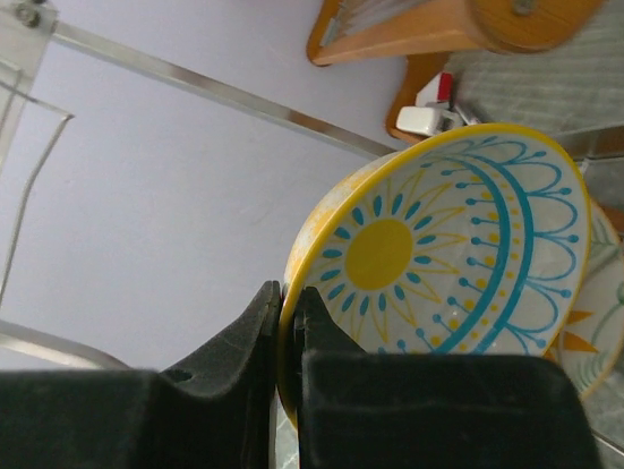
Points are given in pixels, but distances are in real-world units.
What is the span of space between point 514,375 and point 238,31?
60.3cm

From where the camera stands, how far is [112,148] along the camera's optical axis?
0.60 meters

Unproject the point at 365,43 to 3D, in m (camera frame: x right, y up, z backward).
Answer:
(0.034, 0.121, -0.283)

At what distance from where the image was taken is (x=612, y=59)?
296mm

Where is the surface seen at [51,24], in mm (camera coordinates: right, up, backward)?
(-161, 130, -272)

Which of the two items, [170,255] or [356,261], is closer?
[356,261]

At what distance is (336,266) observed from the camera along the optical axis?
17.1 cm

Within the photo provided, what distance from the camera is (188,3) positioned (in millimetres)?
546

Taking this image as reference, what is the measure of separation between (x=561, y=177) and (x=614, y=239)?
0.270 ft

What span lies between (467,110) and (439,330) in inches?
12.97

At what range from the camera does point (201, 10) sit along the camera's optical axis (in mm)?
550

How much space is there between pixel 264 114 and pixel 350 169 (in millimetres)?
350

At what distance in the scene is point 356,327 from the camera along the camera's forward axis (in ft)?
0.59

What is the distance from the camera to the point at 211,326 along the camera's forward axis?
28.52 inches

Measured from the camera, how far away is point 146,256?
2.192 ft

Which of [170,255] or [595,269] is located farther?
[170,255]

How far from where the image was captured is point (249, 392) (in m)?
0.09

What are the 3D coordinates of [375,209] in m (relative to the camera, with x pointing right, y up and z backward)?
(0.023, 0.009, -0.164)

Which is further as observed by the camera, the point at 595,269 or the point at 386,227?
the point at 595,269

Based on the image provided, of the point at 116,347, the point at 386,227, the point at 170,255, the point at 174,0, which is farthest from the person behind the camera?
the point at 116,347

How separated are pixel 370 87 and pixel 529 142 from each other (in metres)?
0.49

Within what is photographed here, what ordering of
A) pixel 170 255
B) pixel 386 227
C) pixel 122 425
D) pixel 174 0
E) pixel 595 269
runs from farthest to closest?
1. pixel 170 255
2. pixel 174 0
3. pixel 595 269
4. pixel 386 227
5. pixel 122 425

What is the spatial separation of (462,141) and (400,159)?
0.081 feet
